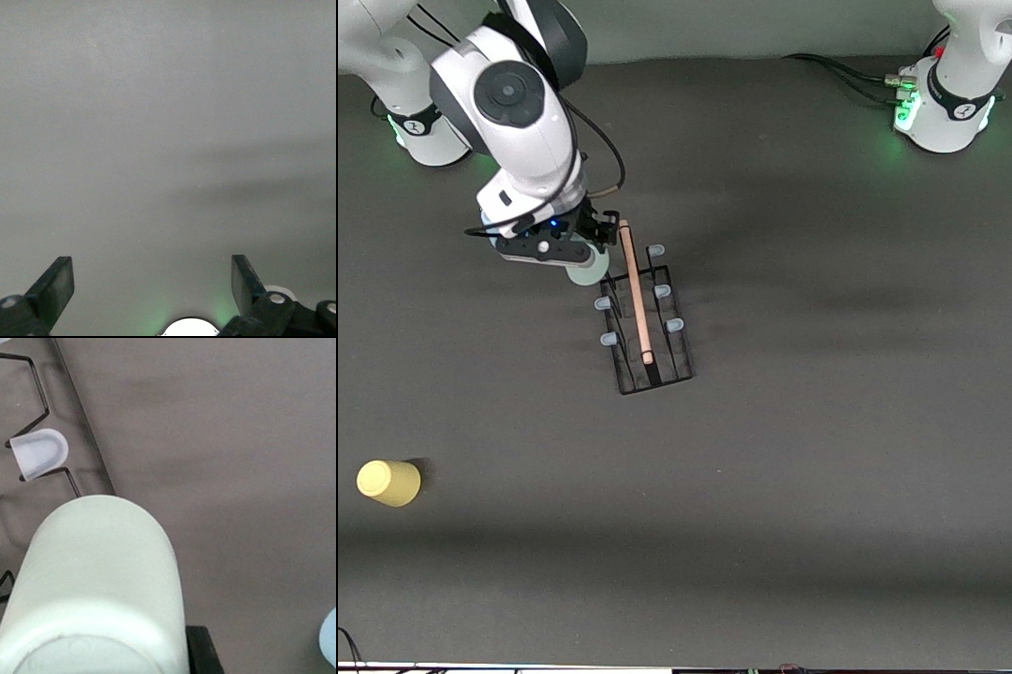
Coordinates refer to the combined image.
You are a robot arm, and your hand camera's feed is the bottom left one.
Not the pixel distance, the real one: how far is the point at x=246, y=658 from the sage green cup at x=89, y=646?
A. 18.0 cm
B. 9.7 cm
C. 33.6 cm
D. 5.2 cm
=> C
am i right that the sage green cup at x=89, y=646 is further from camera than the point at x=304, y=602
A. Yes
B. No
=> B
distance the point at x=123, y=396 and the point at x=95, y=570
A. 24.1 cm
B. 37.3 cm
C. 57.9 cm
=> A
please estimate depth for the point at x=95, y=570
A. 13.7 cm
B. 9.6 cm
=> A
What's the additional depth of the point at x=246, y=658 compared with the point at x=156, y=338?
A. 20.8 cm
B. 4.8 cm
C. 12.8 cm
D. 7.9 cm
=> D
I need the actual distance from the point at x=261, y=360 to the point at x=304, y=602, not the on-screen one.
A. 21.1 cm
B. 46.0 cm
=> A
